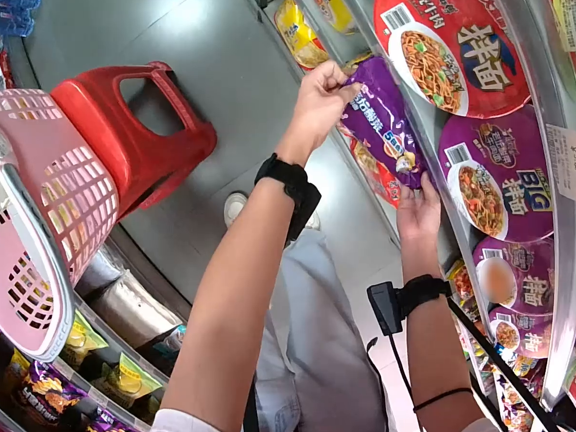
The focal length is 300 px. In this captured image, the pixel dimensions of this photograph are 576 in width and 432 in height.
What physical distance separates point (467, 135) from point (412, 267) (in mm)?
188

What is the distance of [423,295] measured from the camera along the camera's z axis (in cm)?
34.4

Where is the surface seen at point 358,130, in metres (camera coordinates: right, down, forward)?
(0.096, -0.119, 0.389)

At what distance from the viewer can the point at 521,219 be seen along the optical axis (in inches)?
11.18

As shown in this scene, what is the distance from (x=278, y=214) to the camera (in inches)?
10.75

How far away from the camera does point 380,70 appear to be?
31.5cm

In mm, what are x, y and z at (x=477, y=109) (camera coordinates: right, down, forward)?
(195, -115, 249)

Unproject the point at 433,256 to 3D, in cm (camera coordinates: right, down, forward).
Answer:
(19.4, 5.6, 36.0)

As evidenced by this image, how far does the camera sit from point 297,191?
30.8 centimetres

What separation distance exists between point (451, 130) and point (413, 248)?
6.59 inches

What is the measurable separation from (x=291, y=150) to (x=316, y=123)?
0.043m

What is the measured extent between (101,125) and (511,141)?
2.014 ft

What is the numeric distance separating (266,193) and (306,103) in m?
0.117

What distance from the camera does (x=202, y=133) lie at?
0.836 m

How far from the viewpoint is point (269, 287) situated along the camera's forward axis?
0.256m

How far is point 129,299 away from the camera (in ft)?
2.771

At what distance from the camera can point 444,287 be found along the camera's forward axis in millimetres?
337
